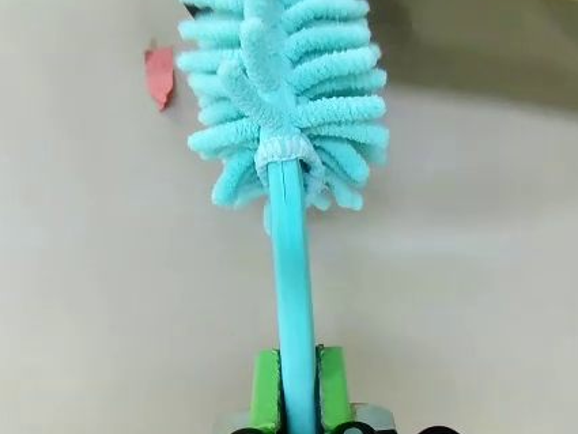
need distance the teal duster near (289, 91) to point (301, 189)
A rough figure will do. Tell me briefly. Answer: They're about 3 cm apart.
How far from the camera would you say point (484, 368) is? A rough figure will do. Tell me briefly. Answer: 27 cm, roughly.
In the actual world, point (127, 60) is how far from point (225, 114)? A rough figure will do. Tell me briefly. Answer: I get 23 cm.
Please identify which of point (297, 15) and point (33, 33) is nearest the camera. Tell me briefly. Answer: The nearer one is point (297, 15).
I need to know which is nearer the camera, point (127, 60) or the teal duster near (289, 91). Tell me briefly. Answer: It's the teal duster near (289, 91).
